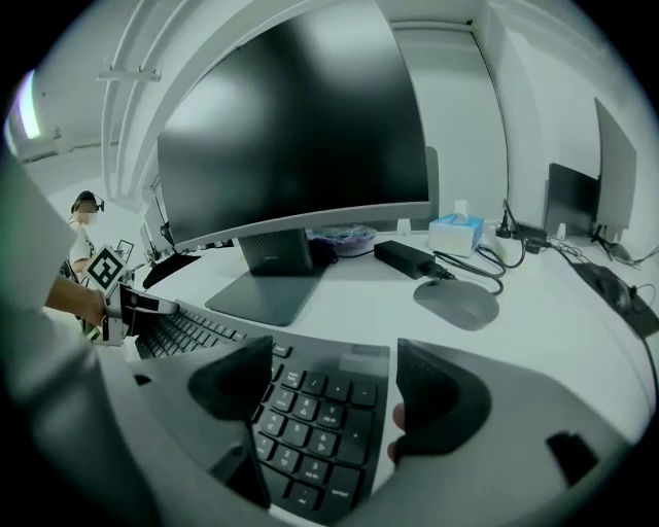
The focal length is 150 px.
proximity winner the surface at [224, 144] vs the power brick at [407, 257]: surface at [224, 144]
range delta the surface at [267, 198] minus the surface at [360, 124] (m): 0.06
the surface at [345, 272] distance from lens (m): 0.31
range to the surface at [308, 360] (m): 0.13
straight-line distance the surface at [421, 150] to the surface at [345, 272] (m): 0.24
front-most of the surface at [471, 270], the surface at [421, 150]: surface at [421, 150]
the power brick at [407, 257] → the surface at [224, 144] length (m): 0.34
